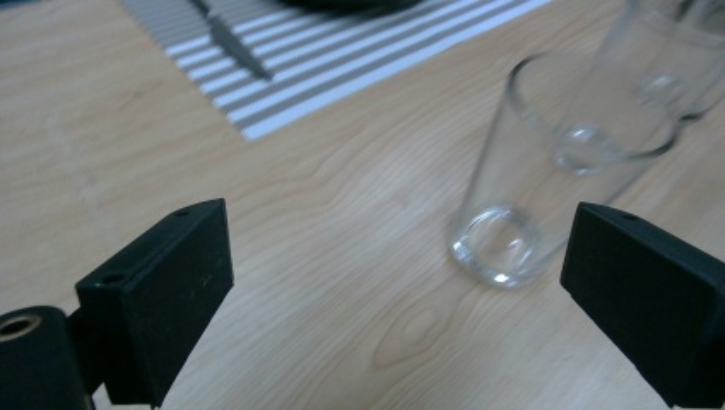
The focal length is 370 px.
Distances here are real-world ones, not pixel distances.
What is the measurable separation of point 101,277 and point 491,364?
181 mm

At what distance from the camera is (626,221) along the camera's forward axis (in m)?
0.081

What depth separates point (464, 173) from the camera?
0.264 metres

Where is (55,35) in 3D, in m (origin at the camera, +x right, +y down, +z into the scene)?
(-0.283, -0.157, 0.341)

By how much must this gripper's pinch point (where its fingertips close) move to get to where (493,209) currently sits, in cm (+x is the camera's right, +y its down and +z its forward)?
(5.0, -0.4, 5.7)

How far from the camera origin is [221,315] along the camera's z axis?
0.642ft

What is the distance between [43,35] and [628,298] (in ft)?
1.546

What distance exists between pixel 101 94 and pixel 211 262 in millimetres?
289

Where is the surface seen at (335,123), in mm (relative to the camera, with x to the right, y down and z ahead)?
(-19, -62, 287)

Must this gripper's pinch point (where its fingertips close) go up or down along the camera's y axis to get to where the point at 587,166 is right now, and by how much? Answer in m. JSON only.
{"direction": "up", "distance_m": 0.020}

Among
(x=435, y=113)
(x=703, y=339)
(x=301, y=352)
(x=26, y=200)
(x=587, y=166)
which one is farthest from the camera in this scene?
(x=435, y=113)

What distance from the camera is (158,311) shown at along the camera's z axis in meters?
0.066

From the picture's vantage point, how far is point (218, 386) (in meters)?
0.176

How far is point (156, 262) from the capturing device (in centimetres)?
6.6

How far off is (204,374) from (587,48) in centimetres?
43.5

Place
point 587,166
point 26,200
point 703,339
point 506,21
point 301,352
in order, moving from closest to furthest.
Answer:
point 703,339 → point 587,166 → point 301,352 → point 26,200 → point 506,21

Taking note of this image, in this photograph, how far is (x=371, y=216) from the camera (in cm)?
23.9

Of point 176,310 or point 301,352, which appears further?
point 301,352

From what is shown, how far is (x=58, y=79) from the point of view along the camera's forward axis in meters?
0.303

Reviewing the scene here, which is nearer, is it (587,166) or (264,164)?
(587,166)

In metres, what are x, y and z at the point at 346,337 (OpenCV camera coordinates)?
(-0.008, 0.069, 0.192)

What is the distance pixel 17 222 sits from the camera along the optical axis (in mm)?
222

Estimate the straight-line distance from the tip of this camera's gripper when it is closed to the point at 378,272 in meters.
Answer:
0.107

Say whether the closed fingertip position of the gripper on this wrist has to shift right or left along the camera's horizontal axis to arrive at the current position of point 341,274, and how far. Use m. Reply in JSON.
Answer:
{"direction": "left", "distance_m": 0.022}

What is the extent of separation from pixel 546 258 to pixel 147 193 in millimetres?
239

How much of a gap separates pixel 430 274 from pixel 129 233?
0.182 m

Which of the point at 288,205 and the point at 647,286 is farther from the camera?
the point at 288,205
